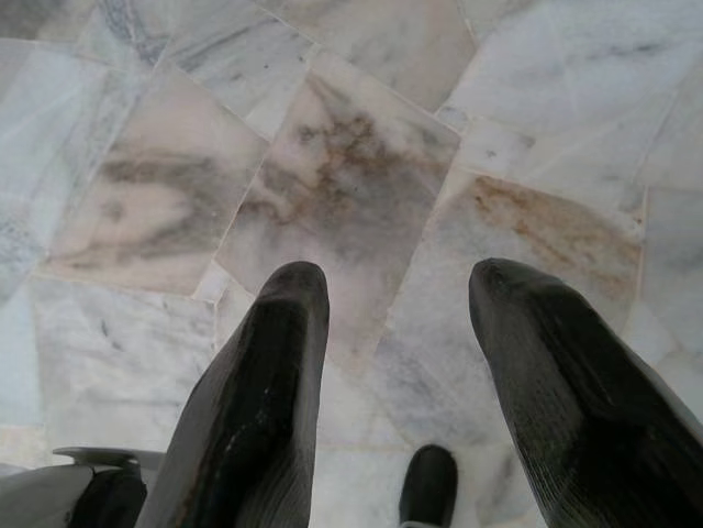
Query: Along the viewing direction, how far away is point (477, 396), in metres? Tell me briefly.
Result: In camera coordinates, point (477, 396) has a depth of 0.660 m.
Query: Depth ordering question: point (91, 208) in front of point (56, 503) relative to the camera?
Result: no
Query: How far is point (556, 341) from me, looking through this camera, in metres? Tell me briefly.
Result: Looking through the camera, point (556, 341) is about 0.064 m away.
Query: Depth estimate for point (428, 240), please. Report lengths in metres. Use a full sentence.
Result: As far as I can tell, point (428, 240) is 0.725 m from the camera.
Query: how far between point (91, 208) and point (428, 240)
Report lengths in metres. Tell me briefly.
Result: The distance separating point (91, 208) and point (428, 240) is roughly 0.654 m.
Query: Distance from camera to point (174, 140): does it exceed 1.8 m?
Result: no
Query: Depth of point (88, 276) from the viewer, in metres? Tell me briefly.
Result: The camera is separated from point (88, 276) by 0.826 m.
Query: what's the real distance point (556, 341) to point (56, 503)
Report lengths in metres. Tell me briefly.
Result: Straight-line distance, point (556, 341) to point (56, 503): 0.352 m.
